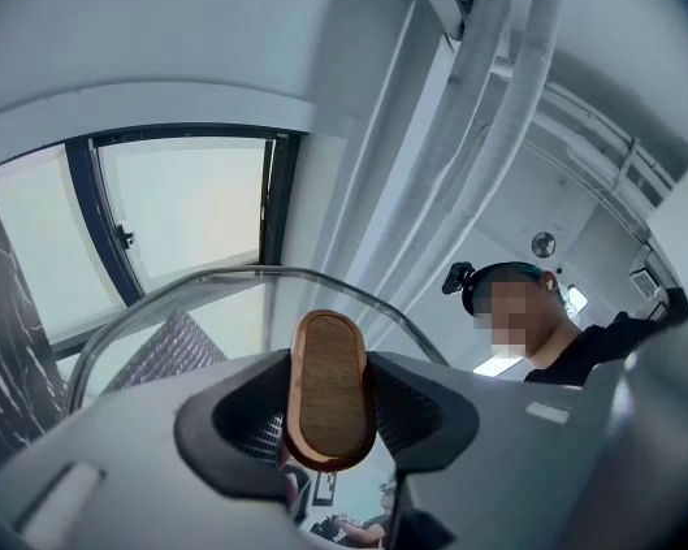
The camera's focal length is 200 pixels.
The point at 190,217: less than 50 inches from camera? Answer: yep
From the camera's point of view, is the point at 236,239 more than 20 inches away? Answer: yep
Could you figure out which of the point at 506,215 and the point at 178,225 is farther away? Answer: the point at 506,215
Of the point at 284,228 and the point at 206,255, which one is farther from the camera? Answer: the point at 284,228
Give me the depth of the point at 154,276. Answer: 29.0 inches
